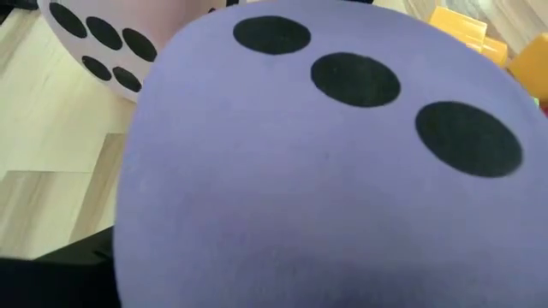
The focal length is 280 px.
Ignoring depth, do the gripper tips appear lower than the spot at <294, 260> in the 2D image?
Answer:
No.
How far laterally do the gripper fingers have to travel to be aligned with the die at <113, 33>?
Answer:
For the die at <113, 33>: 3.3 inches to the left.
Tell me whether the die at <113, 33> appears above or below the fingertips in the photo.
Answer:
The die at <113, 33> appears above the fingertips in the photo.
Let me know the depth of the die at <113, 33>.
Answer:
5.0 inches from the camera.
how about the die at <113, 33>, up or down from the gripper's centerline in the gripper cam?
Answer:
Should be up.
